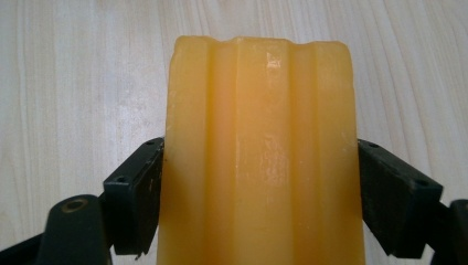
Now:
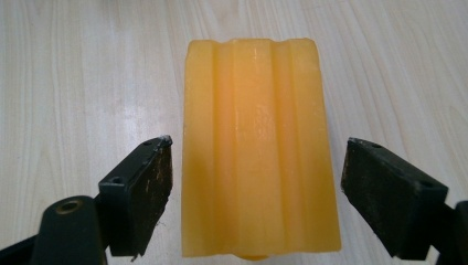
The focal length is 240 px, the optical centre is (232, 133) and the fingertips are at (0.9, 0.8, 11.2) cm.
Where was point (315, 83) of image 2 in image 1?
[345, 104]
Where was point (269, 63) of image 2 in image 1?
[285, 71]
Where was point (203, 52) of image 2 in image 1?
[195, 54]
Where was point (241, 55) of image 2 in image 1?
[247, 59]
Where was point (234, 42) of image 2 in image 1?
[238, 41]
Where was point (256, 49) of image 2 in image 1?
[268, 52]
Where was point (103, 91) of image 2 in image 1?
[78, 84]
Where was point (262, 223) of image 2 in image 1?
out of view
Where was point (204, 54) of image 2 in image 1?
[196, 57]
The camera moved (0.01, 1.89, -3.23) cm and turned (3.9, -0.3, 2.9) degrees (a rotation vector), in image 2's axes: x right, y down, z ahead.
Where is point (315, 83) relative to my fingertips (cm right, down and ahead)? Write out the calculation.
In image 1: (345, 104)
Lens distortion: small
Corrected for the turn = (345, 104) rotated by (-3.9, 0.3, -2.9) degrees = (345, 115)
Shift in y = 115 - 83 = 32 px
Pixels from centre = 115 - 133 = -18 px
Depth = (focal length * move down - pixels from centre * move ahead) / shift = (240 * 1.89 - (-18) * (-3.23)) / 32 = (453.6 - 58.14) / 32 = 395.46 / 32 = 12.4 cm
Right of the camera = (x - centre x) * depth / focal length = (315 - 232) * 12.4 / 240 = 4.3 cm
Down from the camera = (y - centre y) * depth / focal length = (83 - 133) * 12.4 / 240 = -2.6 cm
From the fingertips = (right, down, depth) - fingertips = (4.3, -2.6, 12.4) - (0.9, 0.8, 11.2) = (3.4, -3.4, 1.2) cm
Would the fingertips close on that exact spot? no
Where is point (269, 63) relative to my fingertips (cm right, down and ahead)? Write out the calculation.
In image 1: (285, 71)
Lens distortion: small
Corrected for the turn = (285, 71) rotated by (-3.9, 0.3, -2.9) degrees = (283, 86)
Shift in y = 86 - 63 = 23 px
Pixels from centre = 86 - 133 = -47 px
Depth = (focal length * move down - pixels from centre * move ahead) / shift = (240 * 1.89 - (-47) * (-3.23)) / 23 = (453.6 - 151.81) / 23 = 301.79 / 23 = 13.1 cm
Right of the camera = (x - centre x) * depth / focal length = (269 - 232) * 13.1 / 240 = 2.0 cm
Down from the camera = (y - centre y) * depth / focal length = (63 - 133) * 13.1 / 240 = -3.8 cm
From the fingertips = (right, down, depth) - fingertips = (2.0, -3.8, 13.1) - (0.9, 0.8, 11.2) = (1.1, -4.6, 1.9) cm
Would the fingertips close on that exact spot? no
